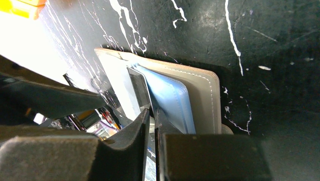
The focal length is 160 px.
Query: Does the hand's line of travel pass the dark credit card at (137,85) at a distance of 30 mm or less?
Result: Yes.
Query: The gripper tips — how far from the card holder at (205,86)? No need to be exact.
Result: 7 cm.
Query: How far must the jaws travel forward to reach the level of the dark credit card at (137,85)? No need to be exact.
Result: 2 cm.
